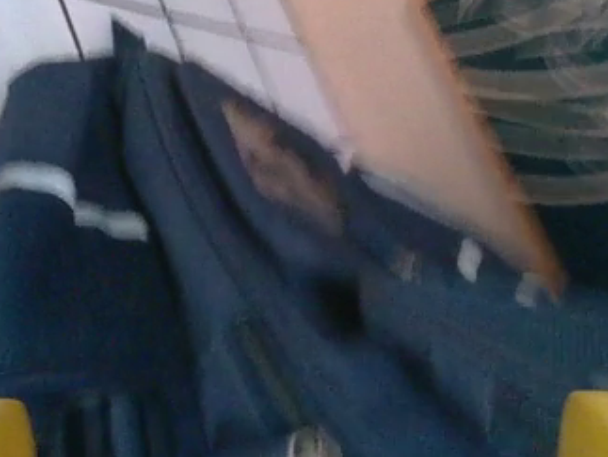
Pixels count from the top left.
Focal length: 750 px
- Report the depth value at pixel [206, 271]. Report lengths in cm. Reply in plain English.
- It's roughly 26 cm from the lens.
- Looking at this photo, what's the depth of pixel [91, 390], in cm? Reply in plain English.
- About 22 cm.
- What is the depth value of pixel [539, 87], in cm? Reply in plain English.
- It's roughly 58 cm from the lens.
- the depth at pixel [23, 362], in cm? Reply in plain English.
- Approximately 22 cm.
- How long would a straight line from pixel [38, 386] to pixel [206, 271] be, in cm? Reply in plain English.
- ~7 cm
